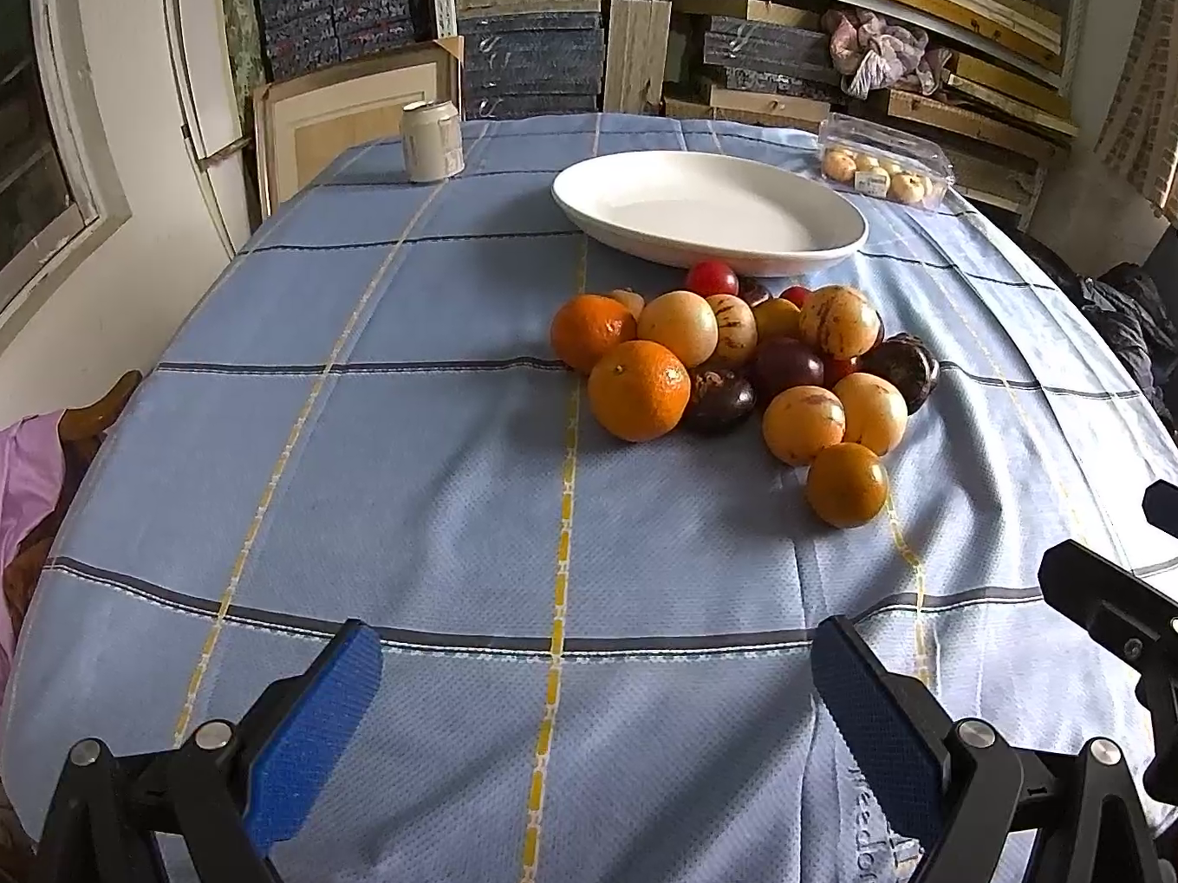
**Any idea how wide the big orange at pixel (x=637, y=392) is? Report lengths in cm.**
4.5cm

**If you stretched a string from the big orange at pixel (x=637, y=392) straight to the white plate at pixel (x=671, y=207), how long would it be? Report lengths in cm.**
27.9cm

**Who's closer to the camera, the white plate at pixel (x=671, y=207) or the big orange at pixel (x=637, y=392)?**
the big orange

